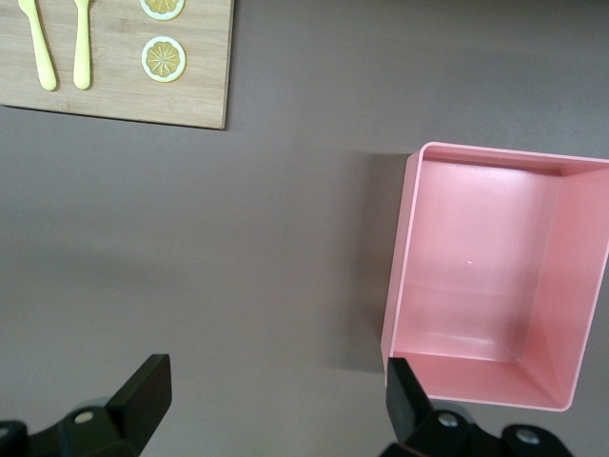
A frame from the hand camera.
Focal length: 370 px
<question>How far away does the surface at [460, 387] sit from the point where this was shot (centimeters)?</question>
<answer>49.3 cm</answer>
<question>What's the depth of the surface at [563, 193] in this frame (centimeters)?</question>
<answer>51.2 cm</answer>
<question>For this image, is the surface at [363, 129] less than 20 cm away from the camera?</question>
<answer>No</answer>
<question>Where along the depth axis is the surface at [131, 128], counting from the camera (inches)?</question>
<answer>20.6 in</answer>
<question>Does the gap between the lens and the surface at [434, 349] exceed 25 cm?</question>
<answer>Yes</answer>
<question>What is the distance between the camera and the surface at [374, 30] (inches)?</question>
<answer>19.4 in</answer>
